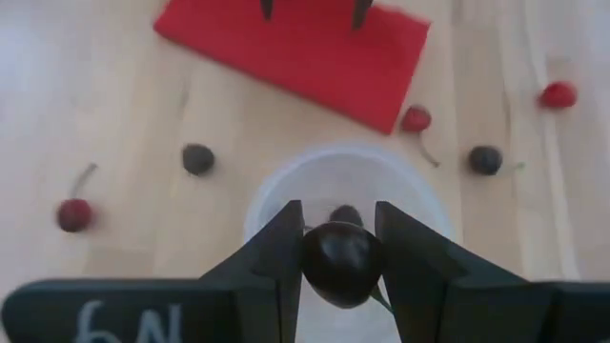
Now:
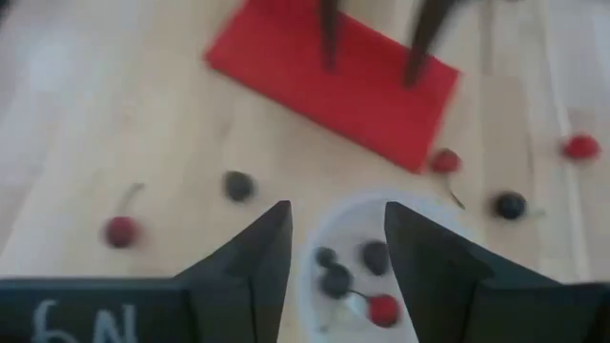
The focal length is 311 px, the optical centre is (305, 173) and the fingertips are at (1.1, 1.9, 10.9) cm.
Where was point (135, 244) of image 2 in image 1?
[91, 226]
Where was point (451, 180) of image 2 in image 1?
[424, 138]
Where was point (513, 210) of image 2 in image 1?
[489, 165]
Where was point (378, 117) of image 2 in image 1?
[344, 78]
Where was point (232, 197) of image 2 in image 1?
[192, 172]
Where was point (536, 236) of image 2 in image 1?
[514, 191]
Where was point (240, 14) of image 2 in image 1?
out of view
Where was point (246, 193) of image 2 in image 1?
[207, 166]
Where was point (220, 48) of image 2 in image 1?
[170, 14]
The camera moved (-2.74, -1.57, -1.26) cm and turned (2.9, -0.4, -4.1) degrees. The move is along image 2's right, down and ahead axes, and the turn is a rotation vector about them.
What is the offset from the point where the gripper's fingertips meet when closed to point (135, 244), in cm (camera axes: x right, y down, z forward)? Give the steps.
Same point in image 1: (91, 226)
Lens distortion: small
Without the rotation = (91, 226) rotated by (-2.9, 0.4, 4.1) degrees = (89, 227)
Disparity in x = 89 - 135 = -46 px
Pixels from centre = 89 - 305 = -216 px
Depth = (focal length * move right - pixels from centre * move ahead) / disparity = (311 * (-2.74) - (-216) * (-1.26)) / (-46) = (-852.14 - 272.16) / (-46) = -1124.3 / (-46) = 24.4 cm
Right of the camera ~ -13.5 cm
Down from the camera ~ 5.7 cm
From the fingertips = (right, down, depth) - fingertips = (-13.5, 5.7, 24.4) - (1.1, 1.9, 10.9) = (-14.6, 3.8, 13.5) cm
Between the fingers? no
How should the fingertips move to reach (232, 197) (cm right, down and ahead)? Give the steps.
Same point in image 1: (192, 172)
Lens distortion: small
Without the rotation = (192, 172) rotated by (-2.9, 0.4, 4.1) degrees = (194, 180)
Disparity in x = 194 - 232 = -38 px
Pixels from centre = 194 - 305 = -111 px
Depth = (focal length * move right - pixels from centre * move ahead) / disparity = (311 * (-2.74) - (-111) * (-1.26)) / (-38) = (-852.14 - 139.86) / (-38) = -992 / (-38) = 26.1 cm
Right of the camera = (x - centre x) * depth / focal length = (232 - 305) * 26.1 / 311 = -6.1 cm
Down from the camera = (y - centre y) * depth / focal length = (197 - 173) * 26.1 / 311 = 2.0 cm
From the fingertips = (right, down, depth) - fingertips = (-6.1, 2.0, 26.1) - (1.1, 1.9, 10.9) = (-7.2, 0.1, 15.2) cm
Between the fingers? no
